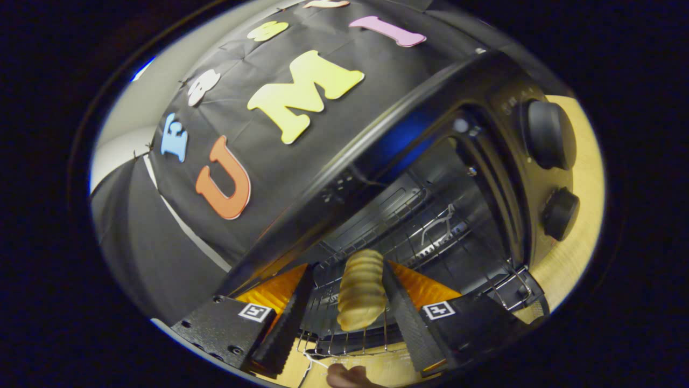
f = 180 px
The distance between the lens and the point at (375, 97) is 37 cm.
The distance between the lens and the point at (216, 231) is 57 cm.
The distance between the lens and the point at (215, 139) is 49 cm.
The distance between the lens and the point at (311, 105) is 41 cm.
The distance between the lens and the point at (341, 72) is 37 cm.
